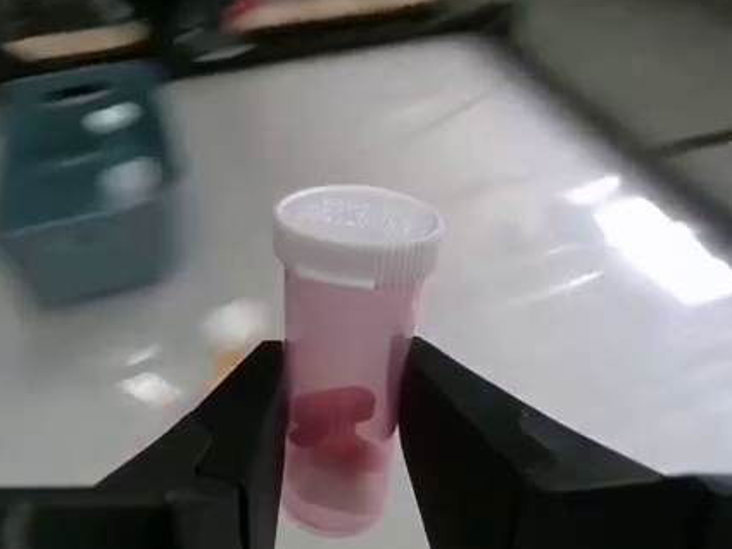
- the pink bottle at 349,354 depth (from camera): 3.2 inches
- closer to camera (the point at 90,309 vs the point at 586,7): the point at 90,309
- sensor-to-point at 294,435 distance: 3.6 inches
